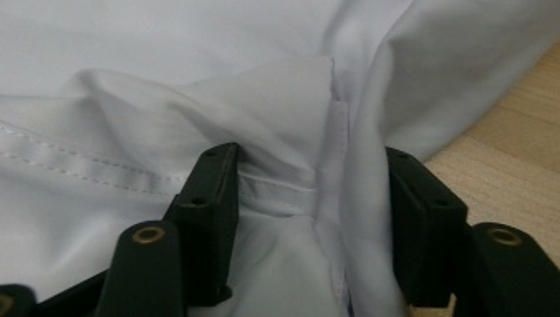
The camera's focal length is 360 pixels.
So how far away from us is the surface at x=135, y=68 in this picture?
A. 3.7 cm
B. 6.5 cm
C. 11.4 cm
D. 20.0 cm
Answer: C
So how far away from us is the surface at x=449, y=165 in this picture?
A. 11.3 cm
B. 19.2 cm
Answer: A
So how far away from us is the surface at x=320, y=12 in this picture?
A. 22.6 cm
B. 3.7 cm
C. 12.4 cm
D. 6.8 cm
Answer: C
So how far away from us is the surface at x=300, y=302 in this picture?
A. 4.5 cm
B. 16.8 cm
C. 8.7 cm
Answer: C
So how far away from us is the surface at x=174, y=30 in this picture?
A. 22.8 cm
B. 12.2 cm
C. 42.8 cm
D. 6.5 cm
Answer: B
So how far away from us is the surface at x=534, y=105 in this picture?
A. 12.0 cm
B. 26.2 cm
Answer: A
